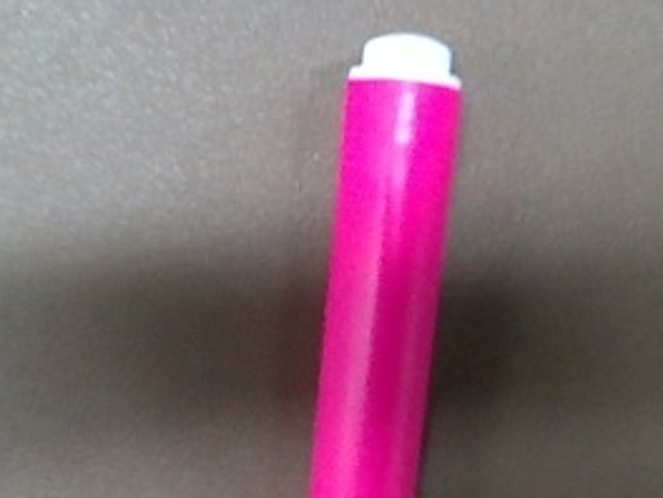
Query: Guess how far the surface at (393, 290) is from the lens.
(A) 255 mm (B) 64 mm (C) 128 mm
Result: C
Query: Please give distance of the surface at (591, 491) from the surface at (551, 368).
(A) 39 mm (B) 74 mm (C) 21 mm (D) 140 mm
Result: C
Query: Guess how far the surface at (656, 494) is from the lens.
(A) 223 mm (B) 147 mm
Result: B
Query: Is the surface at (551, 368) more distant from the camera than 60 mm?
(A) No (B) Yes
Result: B
